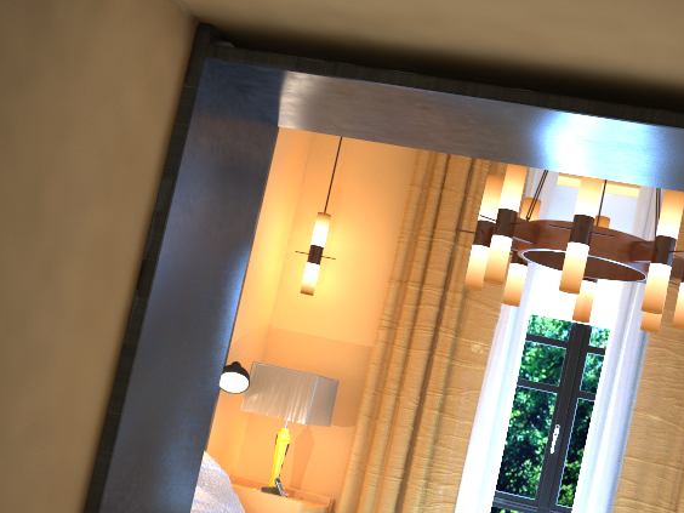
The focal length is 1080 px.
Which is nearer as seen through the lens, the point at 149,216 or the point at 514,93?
the point at 514,93

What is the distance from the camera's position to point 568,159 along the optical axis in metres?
2.97

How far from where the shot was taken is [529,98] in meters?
2.59

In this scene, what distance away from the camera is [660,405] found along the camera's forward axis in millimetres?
6274

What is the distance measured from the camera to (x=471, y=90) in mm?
2633

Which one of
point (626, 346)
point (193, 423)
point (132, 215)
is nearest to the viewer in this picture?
point (132, 215)

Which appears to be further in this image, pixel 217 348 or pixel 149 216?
pixel 217 348

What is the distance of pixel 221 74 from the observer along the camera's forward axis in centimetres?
295

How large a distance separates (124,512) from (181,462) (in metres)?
0.32

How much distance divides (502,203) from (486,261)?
1.38ft

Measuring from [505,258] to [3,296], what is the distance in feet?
8.84

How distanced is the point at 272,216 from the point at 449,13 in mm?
4593

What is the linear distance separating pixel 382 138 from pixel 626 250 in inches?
68.3

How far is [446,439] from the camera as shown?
658 cm

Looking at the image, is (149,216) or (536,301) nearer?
(149,216)

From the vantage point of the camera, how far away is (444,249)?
6.74m

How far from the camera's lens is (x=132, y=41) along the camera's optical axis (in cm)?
257

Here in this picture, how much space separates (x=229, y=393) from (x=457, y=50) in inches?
175

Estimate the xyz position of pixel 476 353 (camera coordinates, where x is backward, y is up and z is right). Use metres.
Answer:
(-6.62, -0.60, 0.83)

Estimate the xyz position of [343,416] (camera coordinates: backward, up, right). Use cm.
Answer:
(-693, -104, 1)

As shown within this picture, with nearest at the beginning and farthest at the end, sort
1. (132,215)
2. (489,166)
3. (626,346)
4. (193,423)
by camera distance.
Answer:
(132,215), (193,423), (626,346), (489,166)

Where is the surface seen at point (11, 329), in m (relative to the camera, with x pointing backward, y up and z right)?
(-2.29, -0.15, -0.69)

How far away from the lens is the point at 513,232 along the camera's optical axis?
4592 mm
